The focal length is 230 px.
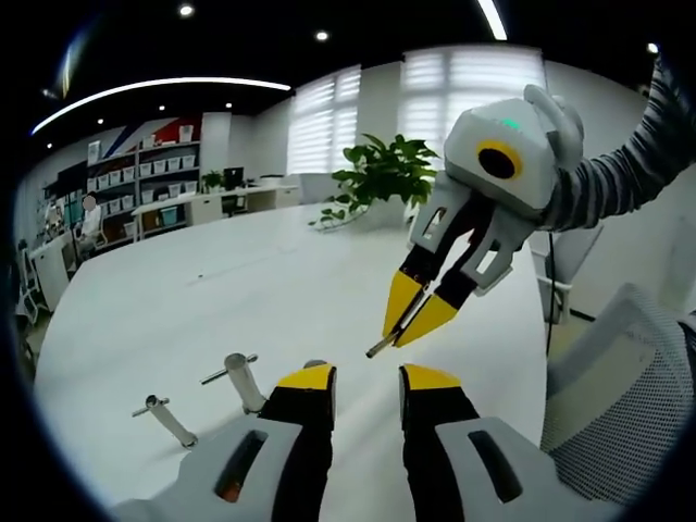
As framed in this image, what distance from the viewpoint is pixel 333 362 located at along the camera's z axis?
238mm

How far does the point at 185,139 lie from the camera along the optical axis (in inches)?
123.53

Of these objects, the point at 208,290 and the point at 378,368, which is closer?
the point at 378,368

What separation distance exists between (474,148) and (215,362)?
30.8cm

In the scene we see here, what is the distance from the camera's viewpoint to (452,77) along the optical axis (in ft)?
5.926

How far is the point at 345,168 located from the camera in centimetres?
313.0

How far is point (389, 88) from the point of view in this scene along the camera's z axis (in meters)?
2.320

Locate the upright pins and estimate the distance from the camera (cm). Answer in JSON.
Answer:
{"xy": [243, 377], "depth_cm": 14.3}

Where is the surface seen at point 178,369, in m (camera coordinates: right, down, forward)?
(-0.212, 0.119, 0.183)

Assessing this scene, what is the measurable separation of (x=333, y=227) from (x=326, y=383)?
0.747 metres

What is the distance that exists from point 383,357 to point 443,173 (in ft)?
0.663

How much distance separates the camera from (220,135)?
149.28 inches

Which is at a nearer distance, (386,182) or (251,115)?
(386,182)

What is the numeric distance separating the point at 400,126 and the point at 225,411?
2956mm

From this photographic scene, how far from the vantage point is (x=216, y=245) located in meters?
0.580

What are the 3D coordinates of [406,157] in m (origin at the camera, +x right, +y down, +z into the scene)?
(0.161, -0.399, 0.768)

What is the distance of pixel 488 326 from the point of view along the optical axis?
1.002ft

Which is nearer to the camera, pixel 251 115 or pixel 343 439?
pixel 343 439
